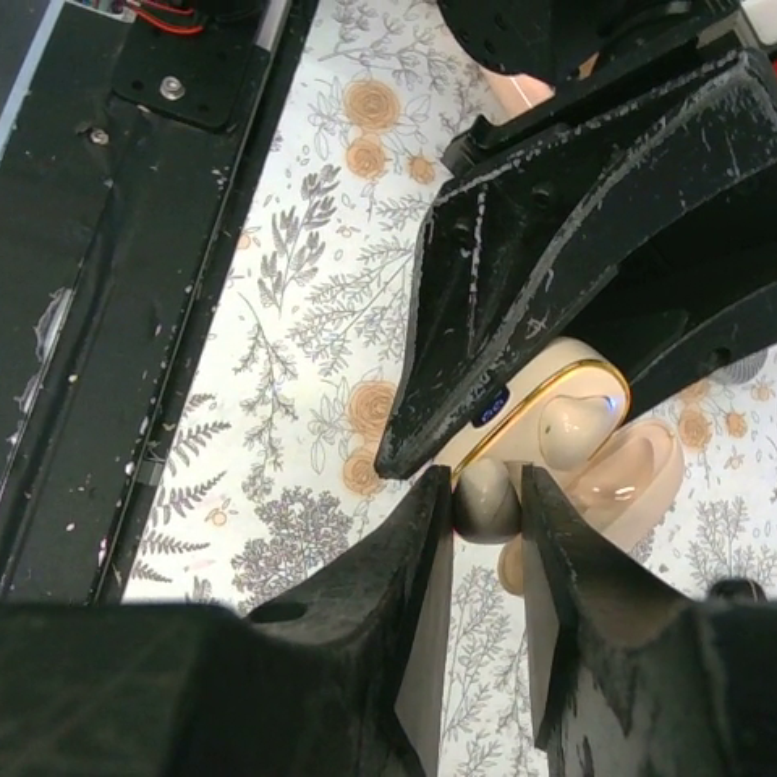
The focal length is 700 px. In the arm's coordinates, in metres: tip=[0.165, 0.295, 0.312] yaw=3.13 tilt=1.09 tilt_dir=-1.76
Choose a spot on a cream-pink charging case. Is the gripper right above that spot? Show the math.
Cream-pink charging case: pixel (624, 486)
Where the gripper would land: (332, 513)
Offset right in the picture: about 0.032 m
Offset up in the picture: about -0.001 m
Picture right, in the arm's axes = (cos(yaw), sin(yaw)) = (cos(3.13), sin(3.13)) = (-1.000, 0.012)
Picture up, in the arm's axes = (-sin(yaw), cos(yaw)) = (-0.012, -1.000)
Move = offset right * picture right + offset up * picture up = 0.032 * (-1.000, 0.012) + (-0.001) * (-0.012, -1.000) = (-0.032, 0.001) m
Target = tip + move = (0.165, 0.295) + (-0.032, 0.001) = (0.133, 0.296) m
Length of the move = sqrt((-0.032)^2 + 0.001^2) = 0.032 m
Lined up (within 0.02 m)? 0.032 >= 0.02, so no
